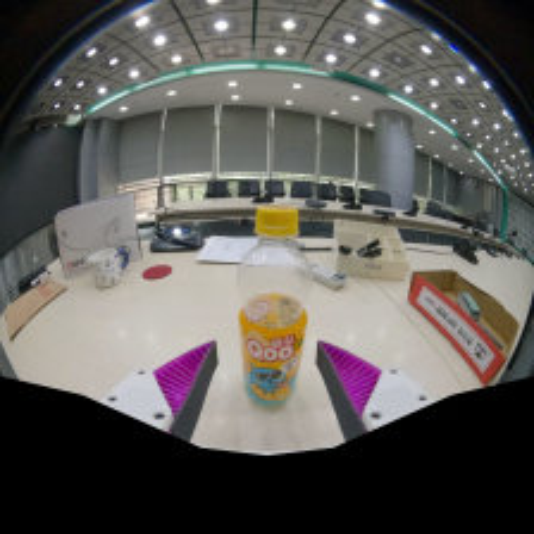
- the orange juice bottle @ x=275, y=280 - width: 5 centimetres
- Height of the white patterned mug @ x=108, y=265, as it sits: 8 centimetres
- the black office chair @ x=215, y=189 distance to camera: 459 centimetres
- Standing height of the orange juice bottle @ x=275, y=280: 21 centimetres
